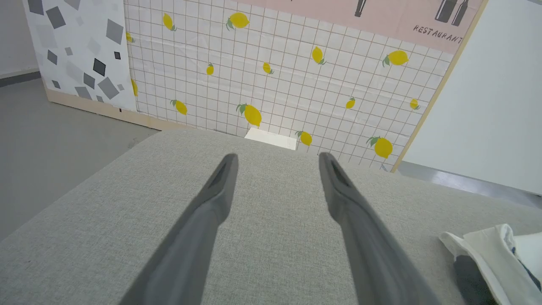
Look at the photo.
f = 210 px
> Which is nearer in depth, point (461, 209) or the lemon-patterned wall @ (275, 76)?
point (461, 209)
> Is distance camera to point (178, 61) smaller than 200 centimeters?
yes
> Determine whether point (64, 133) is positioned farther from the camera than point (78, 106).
no
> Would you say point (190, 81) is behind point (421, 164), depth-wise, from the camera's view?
no
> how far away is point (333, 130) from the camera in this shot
around 91.9 centimeters
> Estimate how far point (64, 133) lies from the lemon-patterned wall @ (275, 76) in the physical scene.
around 101.8 centimeters
